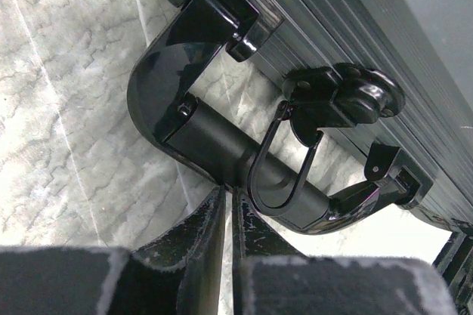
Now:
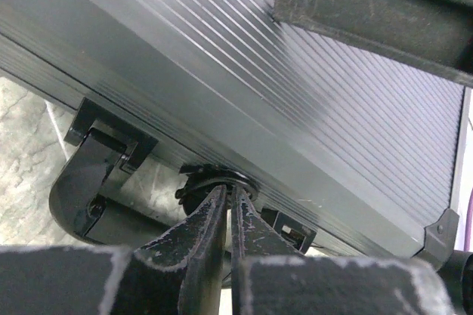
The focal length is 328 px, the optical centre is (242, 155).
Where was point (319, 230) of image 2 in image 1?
[439, 178]
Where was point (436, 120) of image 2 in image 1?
out of view
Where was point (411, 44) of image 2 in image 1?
out of view
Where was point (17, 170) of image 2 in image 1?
[87, 46]
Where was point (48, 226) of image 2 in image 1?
[120, 126]
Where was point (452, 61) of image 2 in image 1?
moved
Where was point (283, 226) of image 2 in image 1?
[398, 169]
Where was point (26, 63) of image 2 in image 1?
out of view
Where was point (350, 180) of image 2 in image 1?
out of view
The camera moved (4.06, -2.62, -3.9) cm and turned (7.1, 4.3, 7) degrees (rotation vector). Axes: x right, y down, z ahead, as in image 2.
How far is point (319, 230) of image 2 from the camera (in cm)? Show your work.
Match in image 1: (439, 178)
Lens distortion: small
With the camera's turn undone = (439, 178) rotated by (-7.1, -4.3, -7) degrees = (413, 195)
Parallax in x = 413 - 319 = 94 px
Pixels from centre = 413 - 242 = 171 px
Depth = (focal length · move right - pixels from centre · move ahead) / parallax = (328 · 4.06 - 171 · (-3.9)) / 94 = (1331.68 - (-666.9)) / 94 = 1998.58 / 94 = 21.3 cm
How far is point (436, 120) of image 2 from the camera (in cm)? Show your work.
Match in image 1: out of view, so can't triangulate
Estimated depth ≈ 22.6 cm
